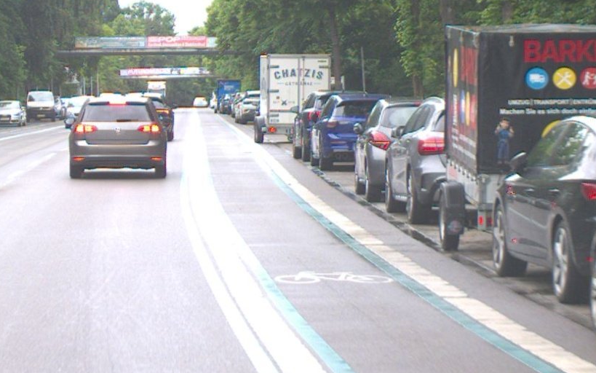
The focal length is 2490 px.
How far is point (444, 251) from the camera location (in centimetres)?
2432

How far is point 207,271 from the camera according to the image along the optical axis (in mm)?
21855

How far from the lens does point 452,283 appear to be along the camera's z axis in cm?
2060

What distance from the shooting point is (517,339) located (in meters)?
16.1

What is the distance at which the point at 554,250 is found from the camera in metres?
20.1

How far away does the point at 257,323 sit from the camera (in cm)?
1716

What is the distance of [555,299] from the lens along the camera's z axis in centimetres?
1931

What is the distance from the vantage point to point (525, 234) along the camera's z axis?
70.6 ft

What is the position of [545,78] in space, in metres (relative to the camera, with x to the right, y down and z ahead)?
(2.31, -1.00, 23.52)

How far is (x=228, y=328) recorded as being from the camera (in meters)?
17.1
